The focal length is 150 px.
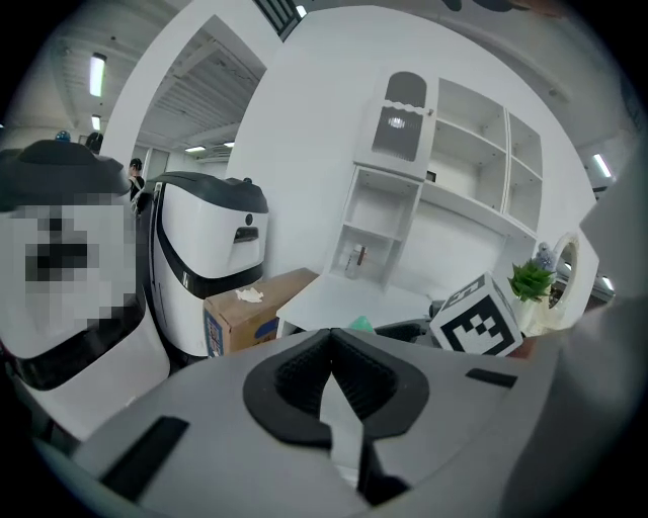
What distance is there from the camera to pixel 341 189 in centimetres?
81.4

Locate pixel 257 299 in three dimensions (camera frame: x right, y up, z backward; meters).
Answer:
(-0.227, -0.139, -0.473)

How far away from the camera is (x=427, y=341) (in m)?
0.137

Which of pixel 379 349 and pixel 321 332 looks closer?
pixel 379 349

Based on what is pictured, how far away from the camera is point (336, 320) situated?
1.258ft

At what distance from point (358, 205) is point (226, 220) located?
65.7cm

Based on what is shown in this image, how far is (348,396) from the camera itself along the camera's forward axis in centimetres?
8.4

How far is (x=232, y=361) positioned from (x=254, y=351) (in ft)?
0.047

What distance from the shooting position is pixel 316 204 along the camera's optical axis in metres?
0.869

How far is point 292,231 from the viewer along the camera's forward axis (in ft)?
3.084

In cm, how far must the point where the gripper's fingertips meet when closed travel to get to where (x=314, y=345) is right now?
2.9

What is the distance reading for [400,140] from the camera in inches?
19.20

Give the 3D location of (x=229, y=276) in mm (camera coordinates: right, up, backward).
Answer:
(-419, -80, -595)

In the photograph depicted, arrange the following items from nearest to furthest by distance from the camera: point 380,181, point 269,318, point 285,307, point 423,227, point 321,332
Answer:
1. point 321,332
2. point 285,307
3. point 269,318
4. point 380,181
5. point 423,227

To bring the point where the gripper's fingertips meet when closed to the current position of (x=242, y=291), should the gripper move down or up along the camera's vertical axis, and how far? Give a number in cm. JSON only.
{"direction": "down", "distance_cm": 5.6}

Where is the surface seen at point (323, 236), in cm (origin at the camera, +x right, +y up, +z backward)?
(-1.6, 13.0, -89.2)

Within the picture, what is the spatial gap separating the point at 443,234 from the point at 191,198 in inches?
45.53

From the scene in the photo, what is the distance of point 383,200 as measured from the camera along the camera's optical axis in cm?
77.7

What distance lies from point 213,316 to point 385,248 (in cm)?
81.6

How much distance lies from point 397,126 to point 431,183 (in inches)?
10.85

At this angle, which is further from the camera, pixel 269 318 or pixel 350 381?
pixel 269 318

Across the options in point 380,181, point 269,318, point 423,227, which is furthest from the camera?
point 423,227

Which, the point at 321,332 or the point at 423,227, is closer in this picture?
the point at 321,332

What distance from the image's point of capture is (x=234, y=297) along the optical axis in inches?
17.38

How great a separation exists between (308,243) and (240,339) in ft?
2.130

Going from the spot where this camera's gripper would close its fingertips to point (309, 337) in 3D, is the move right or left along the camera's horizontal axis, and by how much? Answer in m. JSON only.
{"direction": "left", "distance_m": 0.019}

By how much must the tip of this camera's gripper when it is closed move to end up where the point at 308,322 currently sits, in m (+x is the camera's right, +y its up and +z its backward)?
(-0.050, -0.099, -0.235)
